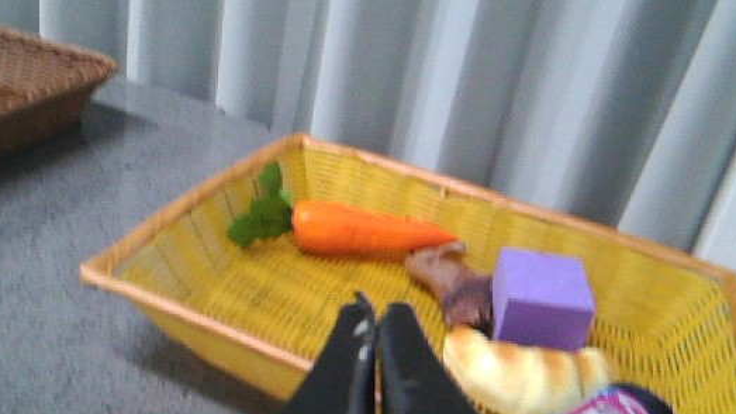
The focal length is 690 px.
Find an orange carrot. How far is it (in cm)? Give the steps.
Position in the image: (325, 227)
Edges: (293, 226), (439, 226)
Span in pixels = 439 − 293 = 146 px
Physical span ≈ 12.3 cm
Distance from the camera = focal length × physical span ÷ span in pixels = 690 × 12.3 ÷ 146 = 58.1 cm
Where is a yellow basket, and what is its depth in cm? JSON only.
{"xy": [254, 311], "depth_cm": 48.9}
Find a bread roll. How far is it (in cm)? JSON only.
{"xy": [527, 383], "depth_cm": 42.2}
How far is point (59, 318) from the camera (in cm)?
45.9
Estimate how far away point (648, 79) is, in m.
0.705
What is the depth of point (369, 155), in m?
0.626
